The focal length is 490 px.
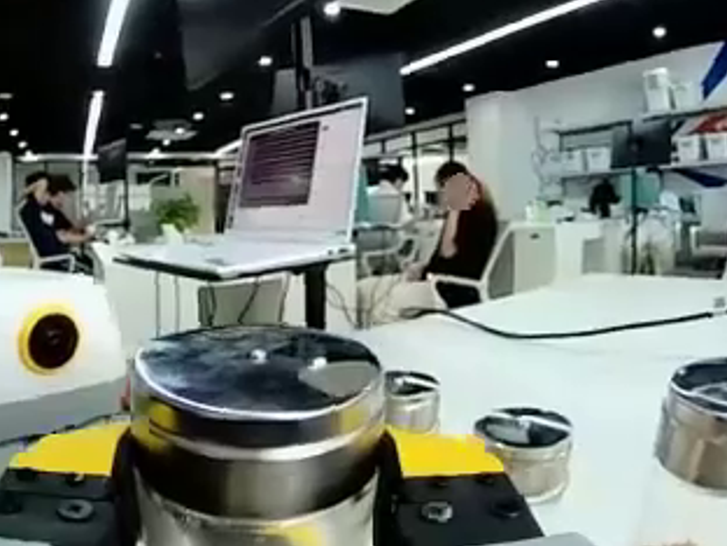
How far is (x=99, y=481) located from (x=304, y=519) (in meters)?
0.04

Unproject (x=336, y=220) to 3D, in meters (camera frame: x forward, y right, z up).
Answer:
(0.775, -0.042, 0.083)

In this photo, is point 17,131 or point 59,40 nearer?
point 59,40

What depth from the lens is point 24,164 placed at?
15.939ft

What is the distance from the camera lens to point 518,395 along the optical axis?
44.6 centimetres

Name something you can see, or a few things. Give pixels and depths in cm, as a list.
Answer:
- cap (257, 421): 8.0 cm

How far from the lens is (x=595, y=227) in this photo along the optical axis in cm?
365.2

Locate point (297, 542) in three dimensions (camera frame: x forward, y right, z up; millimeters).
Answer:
(85, -10, -52)

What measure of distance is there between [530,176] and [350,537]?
5.54m

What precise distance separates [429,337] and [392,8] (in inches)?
134.73

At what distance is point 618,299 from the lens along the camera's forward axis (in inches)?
32.29

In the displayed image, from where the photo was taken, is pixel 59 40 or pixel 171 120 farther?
pixel 171 120

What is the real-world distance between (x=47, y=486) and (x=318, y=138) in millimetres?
810

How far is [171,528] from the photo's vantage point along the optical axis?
8.4 cm

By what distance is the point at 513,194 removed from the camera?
5270 mm

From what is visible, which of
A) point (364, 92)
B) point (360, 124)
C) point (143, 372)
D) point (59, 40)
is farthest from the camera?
point (59, 40)

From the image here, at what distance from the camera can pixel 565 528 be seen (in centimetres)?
23.6

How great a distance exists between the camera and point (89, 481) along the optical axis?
71mm
